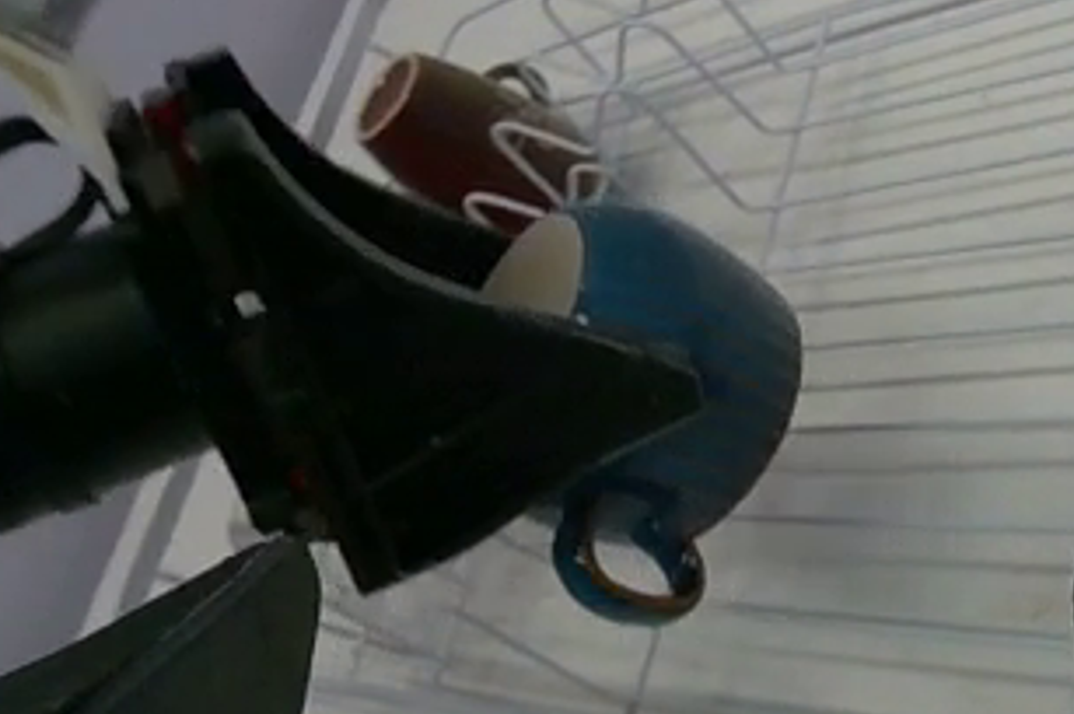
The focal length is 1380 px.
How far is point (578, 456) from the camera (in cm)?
29.5
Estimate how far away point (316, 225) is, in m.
0.256
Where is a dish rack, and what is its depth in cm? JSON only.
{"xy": [981, 54], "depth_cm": 48.2}
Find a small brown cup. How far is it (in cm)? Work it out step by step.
Location: (484, 148)
Endpoints: (372, 90), (601, 188)
Apparent size = √((601 - 372)² + (188 - 90)²) = 249 px
Physical size ≈ 9.9 cm
Depth = focal length × physical size / apparent size = 1380 × 9.9 / 249 = 54.9 cm
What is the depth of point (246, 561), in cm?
12.9
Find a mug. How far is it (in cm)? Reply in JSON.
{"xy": [624, 271], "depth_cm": 31.6}
